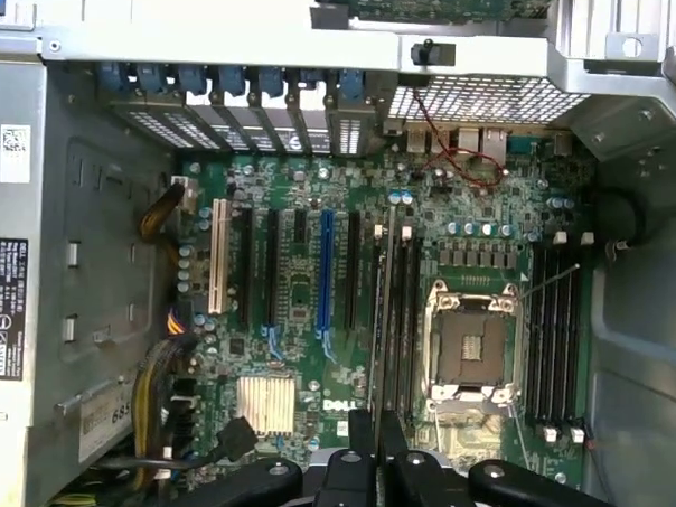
Question: Report the point-to-point distance between the spot at column 318, row 422 and the spot at column 500, row 247. (Unit: m) No need to be exact.
Answer: 0.20

Question: Report the point-to-point distance between the spot at column 648, row 101 and the spot at column 575, row 59. (Unit: m) No need to be exact.
Answer: 0.04

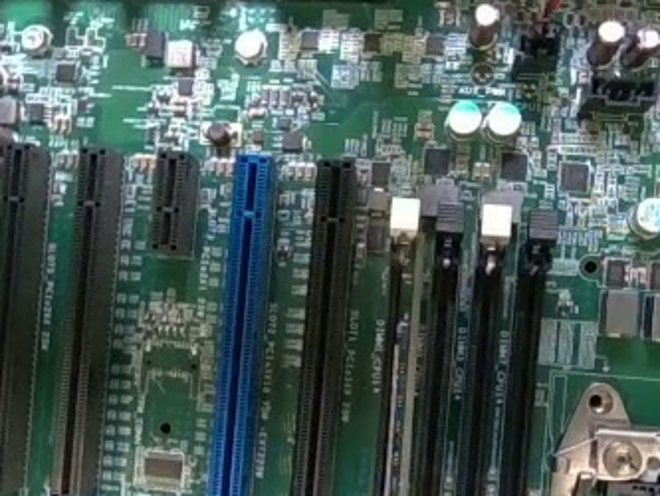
Question: Report the point-to-point distance between the spot at column 78, row 477 and the spot at column 104, row 248. (Unit: m) No need to be exact.
Answer: 0.06

Question: Report the point-to-point distance between the spot at column 222, row 443 and the spot at column 26, row 296. (Unit: m) No need to be exact.
Answer: 0.07

